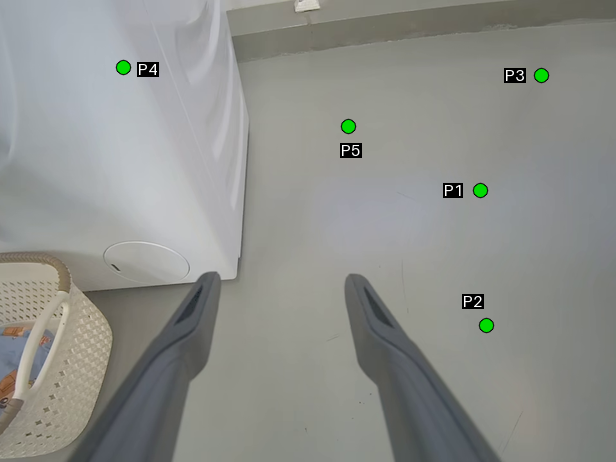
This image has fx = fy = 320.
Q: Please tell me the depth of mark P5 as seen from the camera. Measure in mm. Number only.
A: 665
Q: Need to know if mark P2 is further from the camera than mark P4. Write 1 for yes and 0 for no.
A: 1
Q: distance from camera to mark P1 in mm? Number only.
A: 529
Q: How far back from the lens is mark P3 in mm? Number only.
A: 730
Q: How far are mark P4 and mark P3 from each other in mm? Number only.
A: 859
